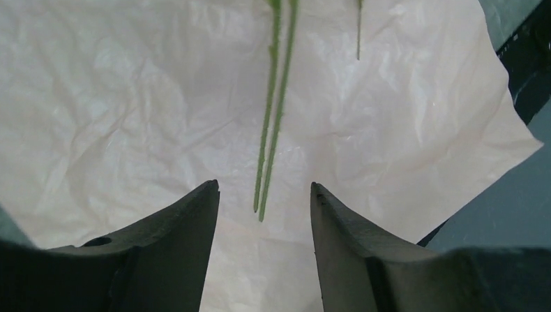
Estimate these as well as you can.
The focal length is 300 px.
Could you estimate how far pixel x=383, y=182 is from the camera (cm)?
around 38.3cm
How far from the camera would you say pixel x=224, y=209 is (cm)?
around 35.1cm
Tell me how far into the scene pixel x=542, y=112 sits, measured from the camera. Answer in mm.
around 443mm
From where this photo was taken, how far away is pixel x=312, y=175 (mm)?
around 371mm
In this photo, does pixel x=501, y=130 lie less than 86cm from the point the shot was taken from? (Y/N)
Y
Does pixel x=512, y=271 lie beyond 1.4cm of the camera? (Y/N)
Y
